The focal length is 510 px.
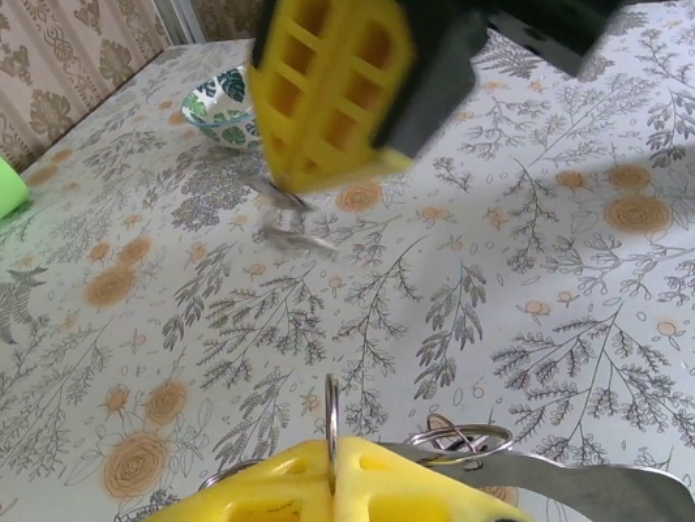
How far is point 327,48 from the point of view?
13.3cm

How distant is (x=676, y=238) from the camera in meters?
0.33

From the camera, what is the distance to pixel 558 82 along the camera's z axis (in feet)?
1.61

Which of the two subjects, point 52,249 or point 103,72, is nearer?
point 52,249

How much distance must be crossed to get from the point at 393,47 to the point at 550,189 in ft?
0.95

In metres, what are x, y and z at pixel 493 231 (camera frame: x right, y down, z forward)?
(0.104, -0.021, 0.368)

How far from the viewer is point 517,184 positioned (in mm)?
399

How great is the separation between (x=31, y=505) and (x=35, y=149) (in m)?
0.51

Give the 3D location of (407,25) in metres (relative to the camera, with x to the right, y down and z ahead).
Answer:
(0.014, -0.055, 0.121)

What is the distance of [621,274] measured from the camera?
319 millimetres

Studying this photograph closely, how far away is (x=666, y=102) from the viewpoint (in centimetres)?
43.3

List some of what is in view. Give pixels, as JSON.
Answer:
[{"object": "flat metal tag", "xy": [608, 501]}, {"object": "keyring", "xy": [331, 415]}, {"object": "small split ring", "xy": [454, 429]}]

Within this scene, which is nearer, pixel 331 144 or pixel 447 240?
pixel 331 144

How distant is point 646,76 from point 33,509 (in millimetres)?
577

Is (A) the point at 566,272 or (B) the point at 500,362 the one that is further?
(A) the point at 566,272

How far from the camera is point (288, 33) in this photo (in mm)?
137

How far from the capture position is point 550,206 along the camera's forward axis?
0.37 metres

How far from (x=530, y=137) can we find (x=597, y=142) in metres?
0.05
